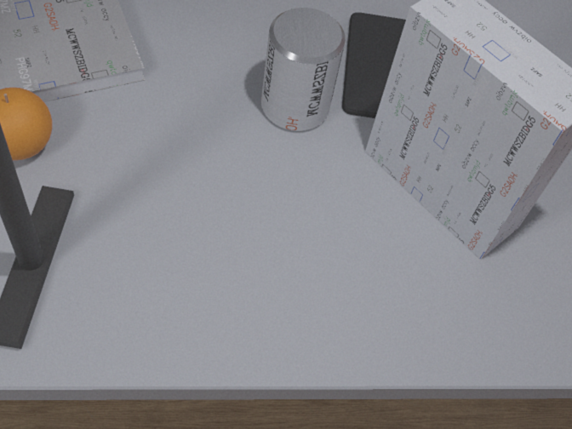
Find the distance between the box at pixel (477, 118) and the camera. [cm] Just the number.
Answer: 65.8
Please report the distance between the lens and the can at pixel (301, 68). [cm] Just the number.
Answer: 73.9
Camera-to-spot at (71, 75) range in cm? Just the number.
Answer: 80.7
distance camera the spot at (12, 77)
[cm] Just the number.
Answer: 79.8
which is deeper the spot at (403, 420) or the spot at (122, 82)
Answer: spot at (403, 420)
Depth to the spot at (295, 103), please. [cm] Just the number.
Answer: 78.1
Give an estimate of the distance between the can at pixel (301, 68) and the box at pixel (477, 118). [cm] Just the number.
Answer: 17.6
